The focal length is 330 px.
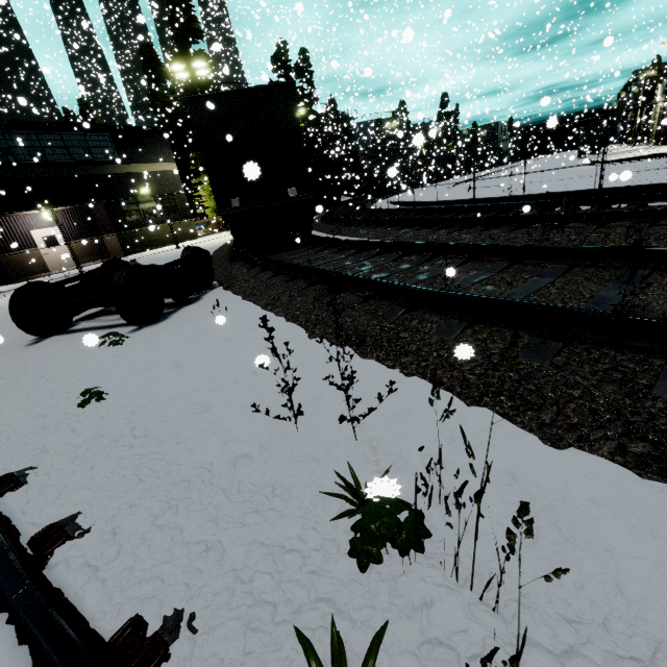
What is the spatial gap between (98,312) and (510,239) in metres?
8.90

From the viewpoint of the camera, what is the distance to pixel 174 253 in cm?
1781

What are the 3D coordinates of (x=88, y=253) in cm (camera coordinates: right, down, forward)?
(-1643, -534, 2233)

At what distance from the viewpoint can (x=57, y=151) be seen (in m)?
19.2

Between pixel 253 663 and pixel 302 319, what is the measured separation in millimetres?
3625

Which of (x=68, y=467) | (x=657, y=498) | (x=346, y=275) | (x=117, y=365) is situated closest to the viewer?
(x=657, y=498)

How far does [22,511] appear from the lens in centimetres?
192

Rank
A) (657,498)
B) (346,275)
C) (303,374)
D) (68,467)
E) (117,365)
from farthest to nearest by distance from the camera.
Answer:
(346,275) > (117,365) > (303,374) > (68,467) > (657,498)

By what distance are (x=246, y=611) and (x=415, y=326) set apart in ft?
8.92

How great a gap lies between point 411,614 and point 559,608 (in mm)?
532

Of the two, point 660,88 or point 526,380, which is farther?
point 660,88

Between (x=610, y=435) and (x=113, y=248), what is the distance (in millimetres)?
27479

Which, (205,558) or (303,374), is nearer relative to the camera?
(205,558)

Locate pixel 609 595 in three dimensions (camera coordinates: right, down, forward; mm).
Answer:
(999, 950, 1209)

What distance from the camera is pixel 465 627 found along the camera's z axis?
1.16 meters

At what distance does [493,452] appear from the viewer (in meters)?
1.89

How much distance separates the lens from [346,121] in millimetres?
50406

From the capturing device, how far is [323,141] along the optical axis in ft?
141

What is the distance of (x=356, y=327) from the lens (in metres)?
3.81

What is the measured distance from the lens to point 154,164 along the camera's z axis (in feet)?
77.0

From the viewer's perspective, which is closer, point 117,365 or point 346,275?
point 117,365

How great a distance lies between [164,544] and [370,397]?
1.58 meters

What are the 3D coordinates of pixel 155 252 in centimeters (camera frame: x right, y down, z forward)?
(-1110, -504, 2083)
